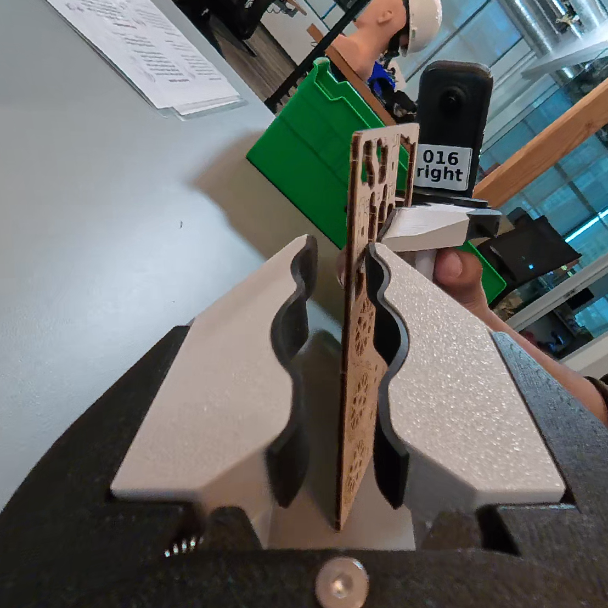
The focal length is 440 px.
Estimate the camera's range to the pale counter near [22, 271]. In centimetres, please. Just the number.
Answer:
16.7
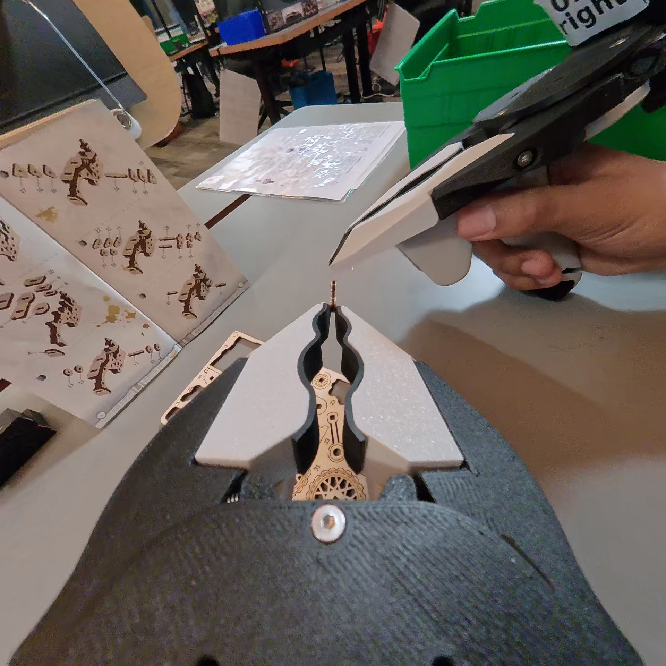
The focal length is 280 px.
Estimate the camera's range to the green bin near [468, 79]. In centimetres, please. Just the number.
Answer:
24.8
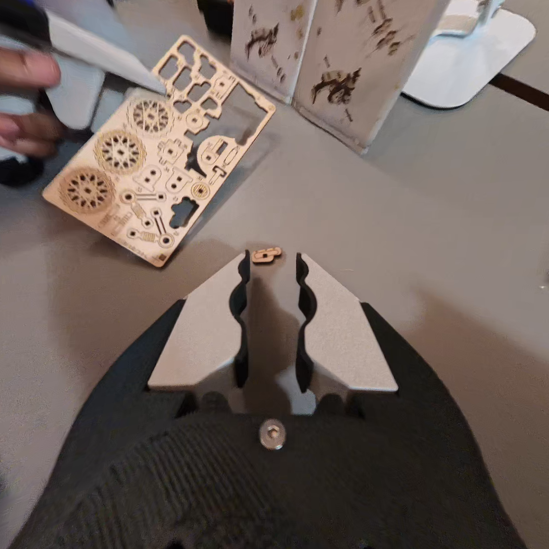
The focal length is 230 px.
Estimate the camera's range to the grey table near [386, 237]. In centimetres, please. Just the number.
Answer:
16.9
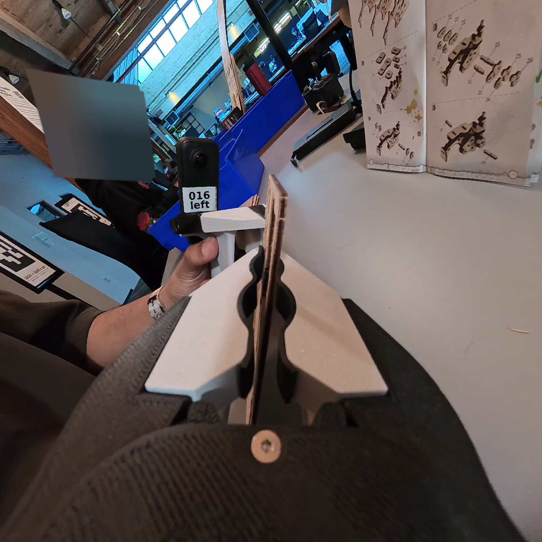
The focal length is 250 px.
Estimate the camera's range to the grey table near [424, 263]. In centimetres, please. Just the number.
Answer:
18.2
